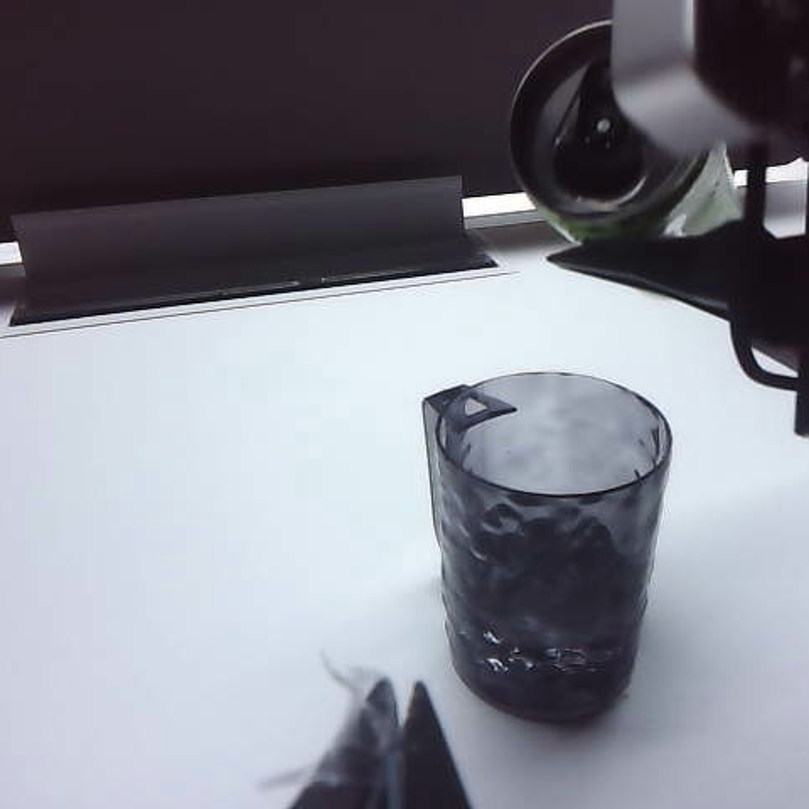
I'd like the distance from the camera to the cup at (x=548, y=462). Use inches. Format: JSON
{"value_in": 11.7}
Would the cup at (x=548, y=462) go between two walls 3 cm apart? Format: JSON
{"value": false}
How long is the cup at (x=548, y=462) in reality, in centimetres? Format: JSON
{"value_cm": 12.1}
